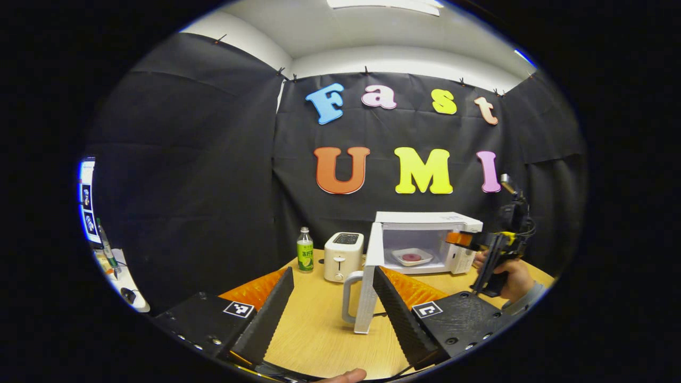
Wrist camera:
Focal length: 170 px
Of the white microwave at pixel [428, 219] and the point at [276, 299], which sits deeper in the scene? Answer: white microwave at pixel [428, 219]
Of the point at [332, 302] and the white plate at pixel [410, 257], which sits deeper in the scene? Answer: white plate at pixel [410, 257]
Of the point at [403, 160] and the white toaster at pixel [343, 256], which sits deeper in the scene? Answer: point at [403, 160]
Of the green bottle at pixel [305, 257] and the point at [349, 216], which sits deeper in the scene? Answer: point at [349, 216]
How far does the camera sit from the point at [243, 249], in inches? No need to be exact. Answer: 29
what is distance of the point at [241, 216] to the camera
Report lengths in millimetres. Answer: 749
